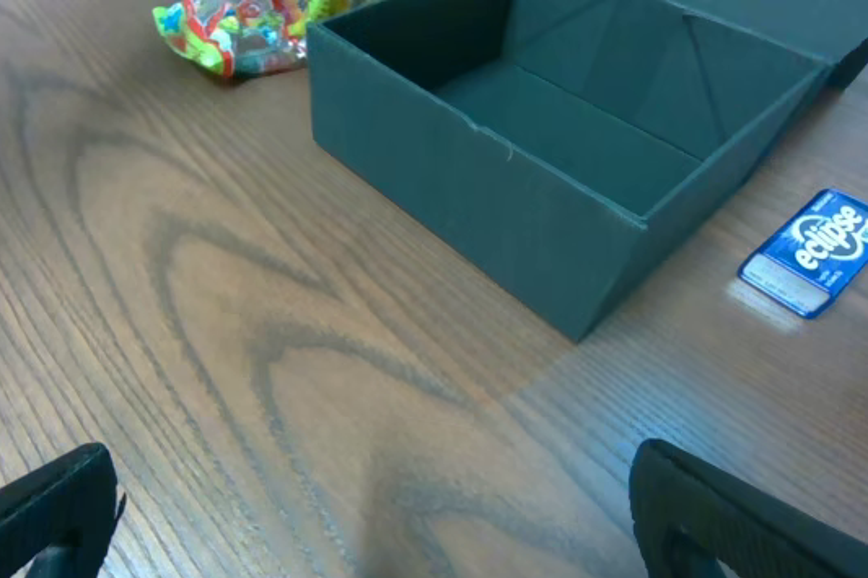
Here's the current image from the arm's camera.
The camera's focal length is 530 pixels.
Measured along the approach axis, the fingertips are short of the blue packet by 0.176 meters.
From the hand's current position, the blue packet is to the right.
